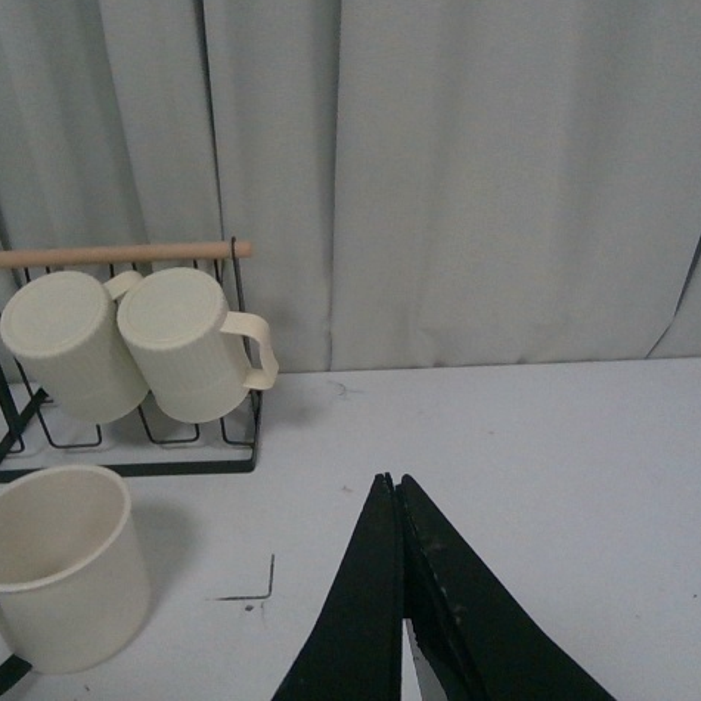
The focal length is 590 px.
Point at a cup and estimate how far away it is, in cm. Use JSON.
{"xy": [47, 552], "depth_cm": 37.7}
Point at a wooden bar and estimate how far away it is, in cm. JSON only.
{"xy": [208, 250], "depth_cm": 45.3}
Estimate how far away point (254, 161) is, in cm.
46.8
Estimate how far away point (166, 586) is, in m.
0.392
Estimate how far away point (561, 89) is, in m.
0.450
